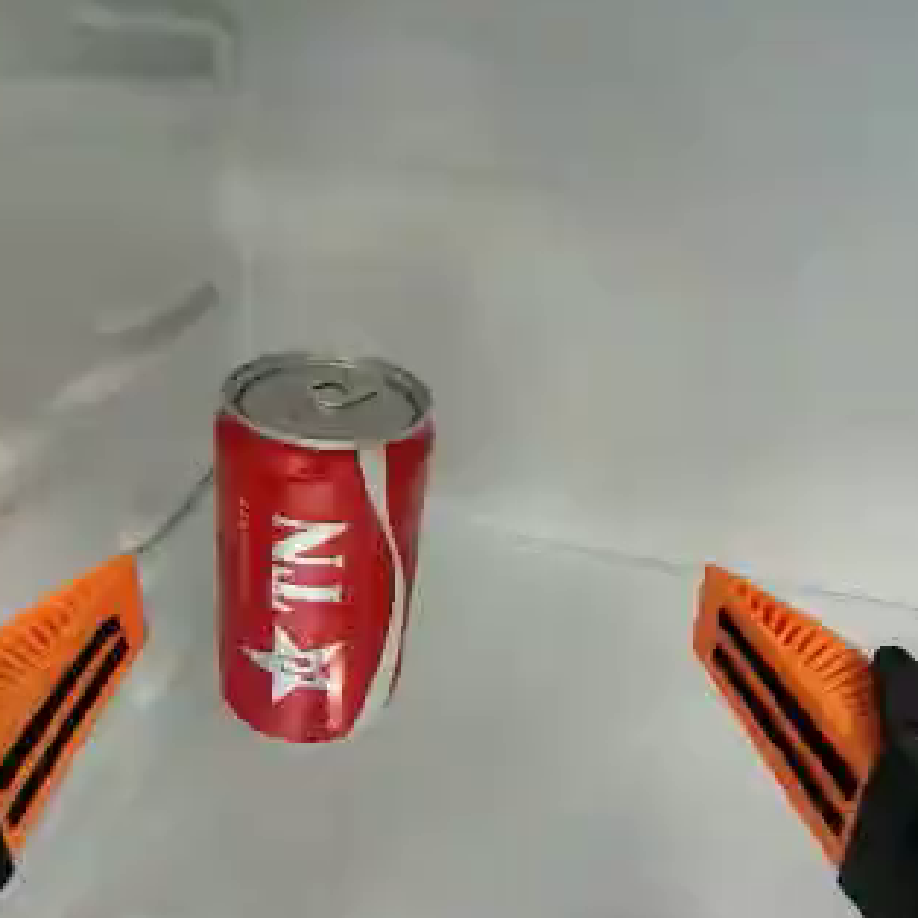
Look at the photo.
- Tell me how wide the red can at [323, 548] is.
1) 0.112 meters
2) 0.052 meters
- 2)
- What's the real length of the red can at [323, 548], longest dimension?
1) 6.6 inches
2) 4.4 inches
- 2)
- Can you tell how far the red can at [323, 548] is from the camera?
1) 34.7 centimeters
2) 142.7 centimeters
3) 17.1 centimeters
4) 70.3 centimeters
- 3)
